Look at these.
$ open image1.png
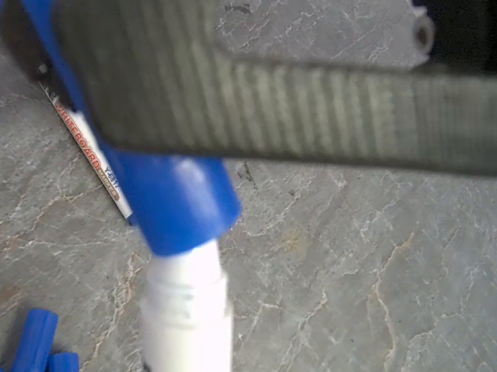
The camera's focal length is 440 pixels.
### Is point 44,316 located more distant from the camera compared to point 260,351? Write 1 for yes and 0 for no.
0

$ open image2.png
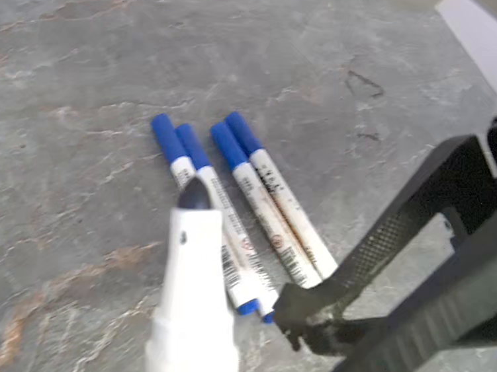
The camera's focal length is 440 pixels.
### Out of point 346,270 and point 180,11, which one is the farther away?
point 180,11

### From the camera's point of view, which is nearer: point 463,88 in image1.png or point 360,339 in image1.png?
point 463,88 in image1.png

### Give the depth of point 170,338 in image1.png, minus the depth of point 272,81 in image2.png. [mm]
-347

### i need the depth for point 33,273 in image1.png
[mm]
189

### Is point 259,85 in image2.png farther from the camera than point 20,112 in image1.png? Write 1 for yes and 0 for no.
1

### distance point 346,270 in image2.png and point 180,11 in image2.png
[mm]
305

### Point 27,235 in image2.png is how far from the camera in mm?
224

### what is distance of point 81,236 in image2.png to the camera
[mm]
241

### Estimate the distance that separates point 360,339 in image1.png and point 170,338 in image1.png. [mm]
259

